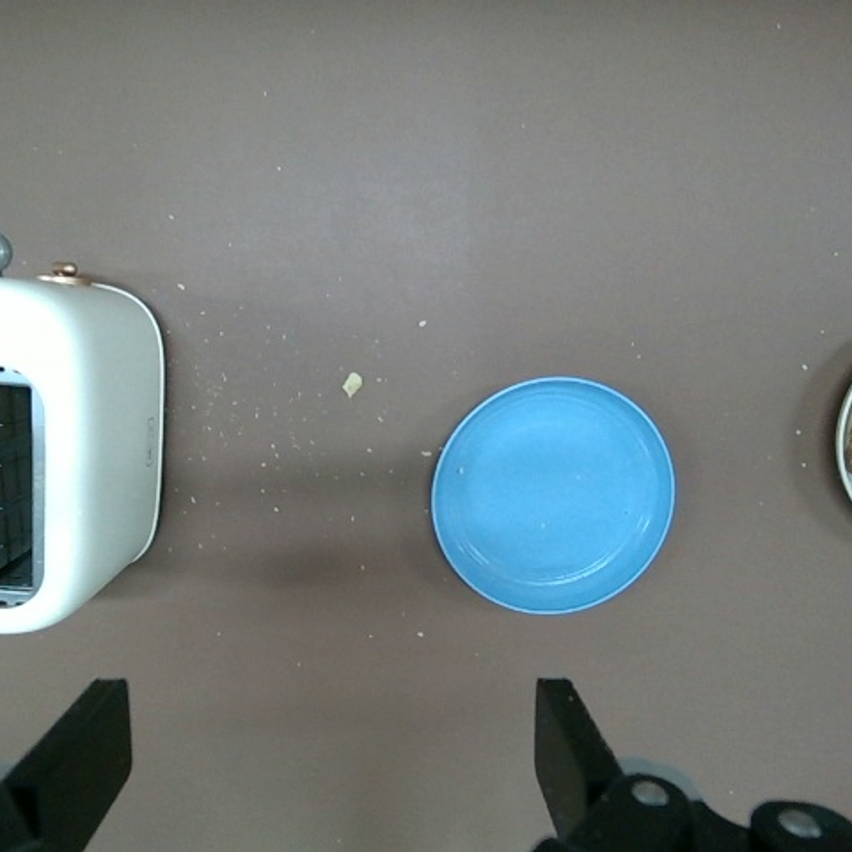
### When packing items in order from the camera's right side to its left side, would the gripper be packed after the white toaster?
no

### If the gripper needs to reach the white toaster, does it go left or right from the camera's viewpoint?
left

